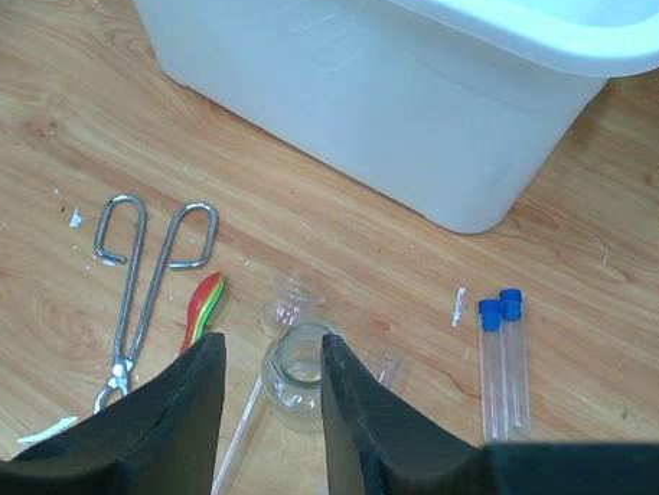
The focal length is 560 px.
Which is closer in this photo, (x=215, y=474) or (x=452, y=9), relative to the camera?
(x=452, y=9)

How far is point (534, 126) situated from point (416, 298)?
0.421 ft

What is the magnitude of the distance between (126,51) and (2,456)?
0.303 metres

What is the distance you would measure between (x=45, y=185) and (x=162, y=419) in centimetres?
34.2

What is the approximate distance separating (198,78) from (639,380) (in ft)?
1.102

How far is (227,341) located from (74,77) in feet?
0.805

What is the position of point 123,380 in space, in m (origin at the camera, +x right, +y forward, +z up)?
(-0.119, 0.314, -0.077)

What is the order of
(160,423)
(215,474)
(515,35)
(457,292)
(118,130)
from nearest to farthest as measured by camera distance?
1. (160,423)
2. (515,35)
3. (215,474)
4. (457,292)
5. (118,130)

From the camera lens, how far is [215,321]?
1.096ft

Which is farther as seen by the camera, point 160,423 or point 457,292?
point 457,292

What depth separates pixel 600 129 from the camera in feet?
1.343

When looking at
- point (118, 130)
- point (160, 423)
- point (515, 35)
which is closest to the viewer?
point (160, 423)

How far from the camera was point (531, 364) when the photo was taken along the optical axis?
0.329 meters

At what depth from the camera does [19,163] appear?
38.3 cm

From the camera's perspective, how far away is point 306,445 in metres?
0.303

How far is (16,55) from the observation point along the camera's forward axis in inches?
16.86

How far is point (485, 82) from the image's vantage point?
243mm

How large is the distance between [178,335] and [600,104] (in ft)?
1.108

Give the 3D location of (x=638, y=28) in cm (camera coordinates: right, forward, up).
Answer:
(10.6, 20.3, 7.6)

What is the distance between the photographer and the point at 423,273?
353 millimetres

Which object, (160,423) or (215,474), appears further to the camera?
(215,474)

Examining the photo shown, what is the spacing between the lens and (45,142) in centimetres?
39.2

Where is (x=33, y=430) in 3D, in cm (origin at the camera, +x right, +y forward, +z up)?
(-16.7, 30.1, -10.3)
